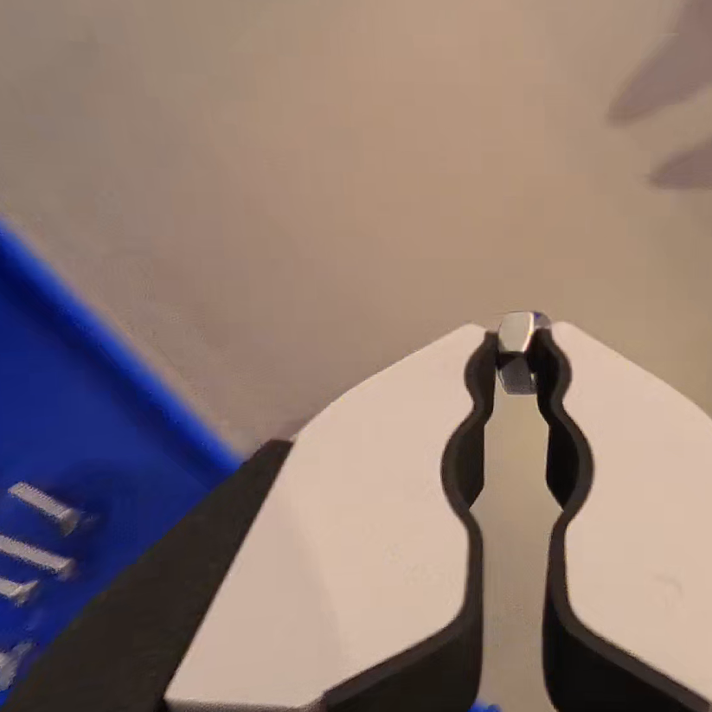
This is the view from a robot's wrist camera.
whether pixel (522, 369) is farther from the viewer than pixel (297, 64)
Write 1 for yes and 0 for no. 0
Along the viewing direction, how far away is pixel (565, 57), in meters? around 0.327m
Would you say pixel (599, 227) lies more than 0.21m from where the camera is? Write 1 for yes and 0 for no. 1
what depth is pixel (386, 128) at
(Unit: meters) around 0.327m
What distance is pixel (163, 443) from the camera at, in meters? around 0.309m
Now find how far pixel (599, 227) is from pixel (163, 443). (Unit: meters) around 0.213m
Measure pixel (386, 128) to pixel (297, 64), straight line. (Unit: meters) around 0.048m
